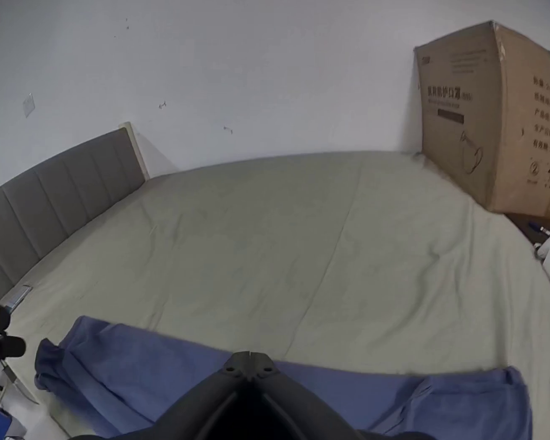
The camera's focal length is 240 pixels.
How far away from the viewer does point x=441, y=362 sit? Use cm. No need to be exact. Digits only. 20
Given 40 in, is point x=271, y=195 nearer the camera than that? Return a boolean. true
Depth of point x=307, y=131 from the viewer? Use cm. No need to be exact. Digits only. 108
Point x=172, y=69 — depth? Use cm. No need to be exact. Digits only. 102
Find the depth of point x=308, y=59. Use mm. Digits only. 919
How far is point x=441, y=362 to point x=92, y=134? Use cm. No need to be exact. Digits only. 194
